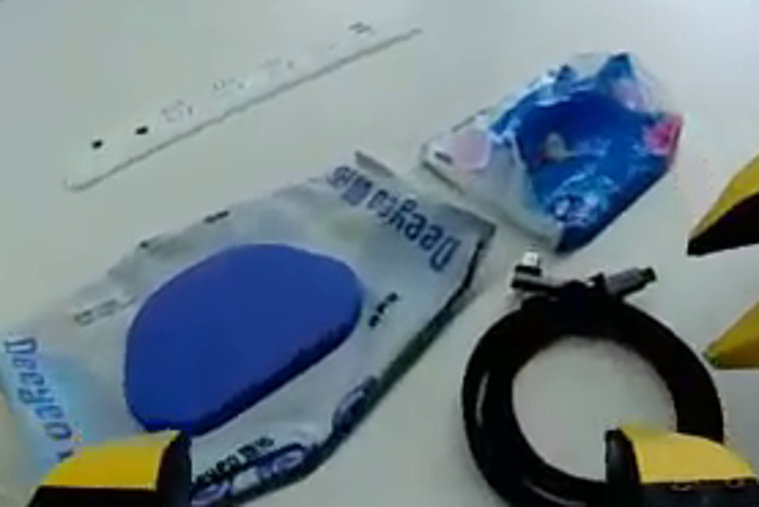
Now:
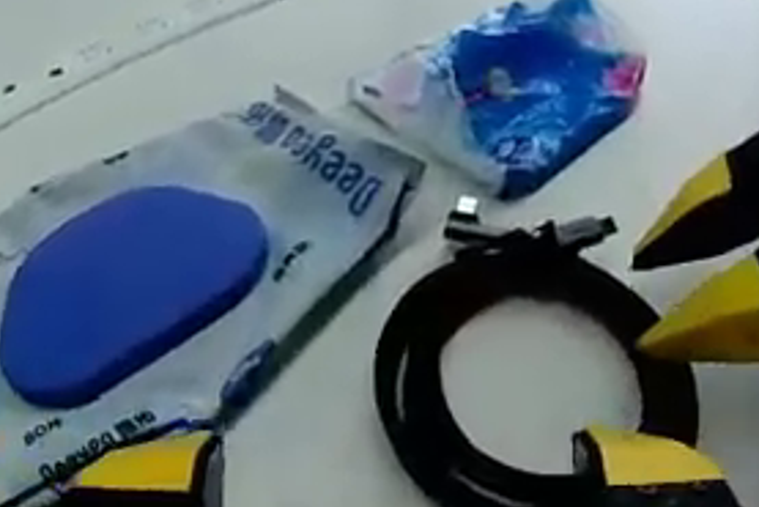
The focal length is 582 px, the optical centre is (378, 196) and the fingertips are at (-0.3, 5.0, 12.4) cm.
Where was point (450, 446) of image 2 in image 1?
[522, 460]
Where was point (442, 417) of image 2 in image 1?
[516, 437]
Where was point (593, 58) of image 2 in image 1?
[634, 119]
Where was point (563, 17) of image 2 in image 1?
[608, 82]
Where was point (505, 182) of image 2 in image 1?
[562, 237]
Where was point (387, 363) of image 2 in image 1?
[471, 395]
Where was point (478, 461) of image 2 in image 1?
[545, 472]
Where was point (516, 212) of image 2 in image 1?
[572, 264]
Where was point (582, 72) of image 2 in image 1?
[625, 132]
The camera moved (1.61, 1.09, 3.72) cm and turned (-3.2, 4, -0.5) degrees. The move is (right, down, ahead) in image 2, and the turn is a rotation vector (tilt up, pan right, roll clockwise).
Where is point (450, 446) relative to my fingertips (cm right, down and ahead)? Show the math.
In image 1: (522, 460)
Lens distortion: too large to triangulate
Estimated depth ≈ 15.0 cm
Right of the camera ≈ 2.0 cm
Down from the camera ≈ 6.9 cm
From the fingertips = (right, down, depth) - fingertips = (2.0, 6.9, 15.0) - (-0.3, 5.0, 12.4) = (2.3, 1.9, 2.6) cm
Between the fingers? no
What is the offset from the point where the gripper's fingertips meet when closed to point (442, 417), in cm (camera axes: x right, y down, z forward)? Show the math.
In image 1: (516, 437)
Lens distortion: too large to triangulate
Estimated depth ≈ 15.6 cm
Right of the camera ≈ 1.8 cm
Down from the camera ≈ 6.3 cm
From the fingertips = (right, down, depth) - fingertips = (1.8, 6.3, 15.6) - (-0.3, 5.0, 12.4) = (2.1, 1.3, 3.2) cm
Between the fingers? no
